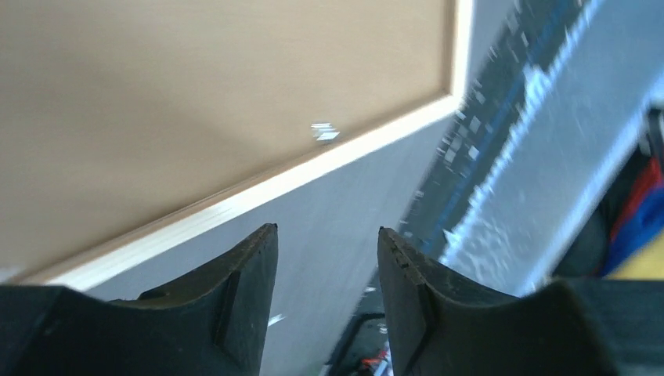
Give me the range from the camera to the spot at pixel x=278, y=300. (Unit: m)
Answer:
0.283 meters.
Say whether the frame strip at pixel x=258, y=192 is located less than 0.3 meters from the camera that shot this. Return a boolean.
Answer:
True
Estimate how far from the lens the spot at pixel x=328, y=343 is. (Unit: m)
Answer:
0.357 meters.
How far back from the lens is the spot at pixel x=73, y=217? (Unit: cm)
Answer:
16.9 centimeters.
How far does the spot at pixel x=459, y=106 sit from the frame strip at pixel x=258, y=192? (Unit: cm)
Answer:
20.0 centimeters.
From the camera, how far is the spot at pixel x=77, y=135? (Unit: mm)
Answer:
153 millimeters.
